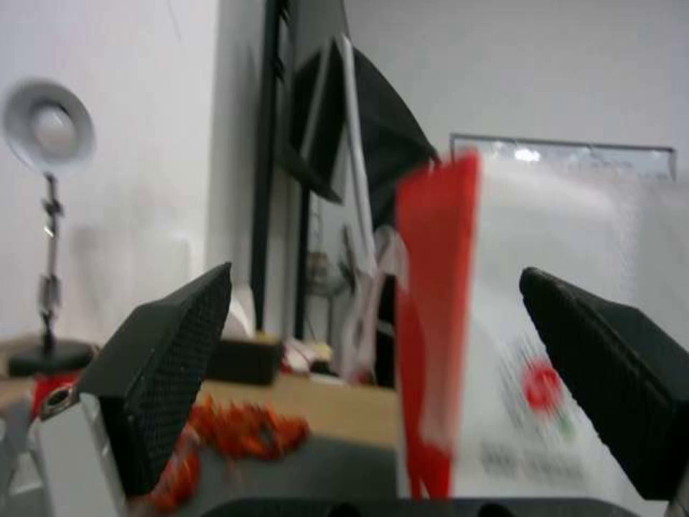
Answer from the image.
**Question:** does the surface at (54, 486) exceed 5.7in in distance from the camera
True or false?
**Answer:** False

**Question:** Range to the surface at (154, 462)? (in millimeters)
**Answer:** Looks like 78mm.

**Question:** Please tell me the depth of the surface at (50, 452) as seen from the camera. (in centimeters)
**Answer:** About 6.2cm from the camera.

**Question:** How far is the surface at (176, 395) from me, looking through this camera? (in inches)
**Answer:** Its depth is about 3.5in.

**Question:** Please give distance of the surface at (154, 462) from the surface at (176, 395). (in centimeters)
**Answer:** I get 1.3cm.

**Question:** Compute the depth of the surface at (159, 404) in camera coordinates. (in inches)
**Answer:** I'd say 3.2in.

